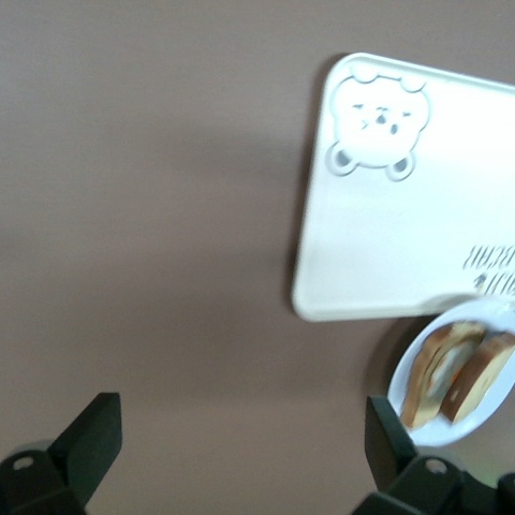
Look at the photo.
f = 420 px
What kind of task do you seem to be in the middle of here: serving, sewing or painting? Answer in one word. Serving
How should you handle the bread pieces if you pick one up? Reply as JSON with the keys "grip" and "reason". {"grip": "gentle", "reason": "bread is soft and could be squashed or torn"}
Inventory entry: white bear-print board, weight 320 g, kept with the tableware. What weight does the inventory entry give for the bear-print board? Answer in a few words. 320 g
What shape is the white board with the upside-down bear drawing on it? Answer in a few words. Rectangular with rounded corners
